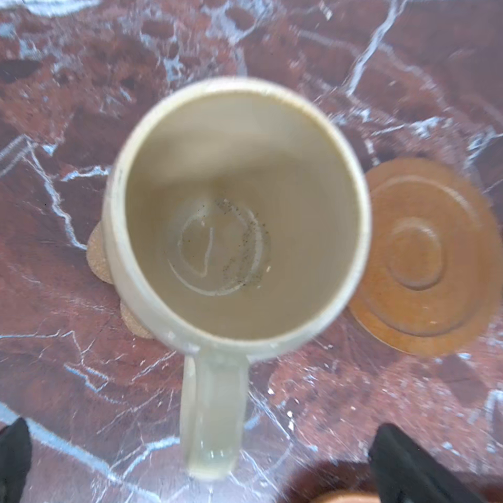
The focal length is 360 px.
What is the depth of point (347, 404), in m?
0.204
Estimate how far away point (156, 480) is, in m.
0.189
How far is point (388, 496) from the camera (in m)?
0.086
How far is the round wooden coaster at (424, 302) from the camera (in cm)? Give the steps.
Actual size ≈ 10.8 cm
Edges: (418, 355), (443, 165)
Size in pixels = √((443 - 418)² + (355 - 165)²) = 192 px
Depth = focal length × actual size / size in pixels = 360 × 10.8 / 192 = 20.3 cm
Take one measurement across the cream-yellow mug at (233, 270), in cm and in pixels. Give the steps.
Actual size ≈ 8.5 cm
Edges: (131, 311), (369, 216)
Size in pixels = √((369 - 131)² + (311 - 216)²) = 256 px
